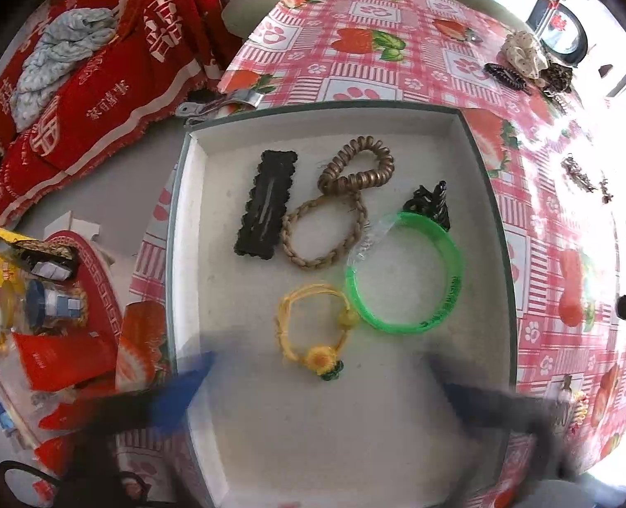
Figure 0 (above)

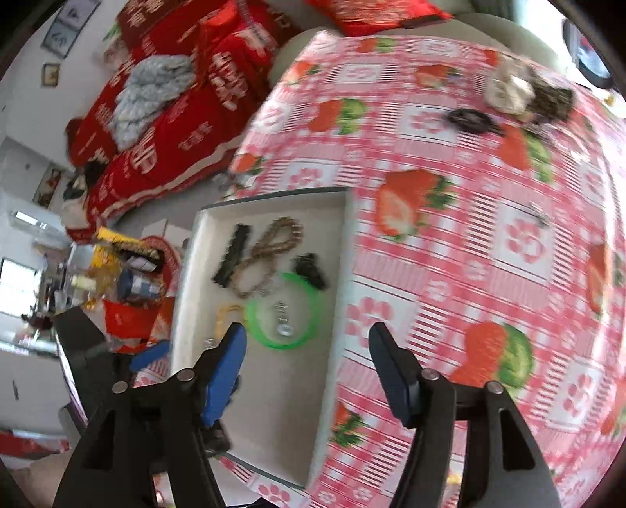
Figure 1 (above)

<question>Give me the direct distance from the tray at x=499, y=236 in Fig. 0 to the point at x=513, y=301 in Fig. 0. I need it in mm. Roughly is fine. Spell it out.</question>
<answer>Forty-two millimetres.</answer>
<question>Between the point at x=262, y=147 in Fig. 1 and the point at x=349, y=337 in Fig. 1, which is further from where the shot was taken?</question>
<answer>The point at x=262, y=147 in Fig. 1.</answer>
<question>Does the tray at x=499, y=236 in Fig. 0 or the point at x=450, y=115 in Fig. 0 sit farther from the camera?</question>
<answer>The point at x=450, y=115 in Fig. 0.</answer>
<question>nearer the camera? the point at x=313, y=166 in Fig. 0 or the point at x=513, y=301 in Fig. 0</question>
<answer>The point at x=513, y=301 in Fig. 0.</answer>
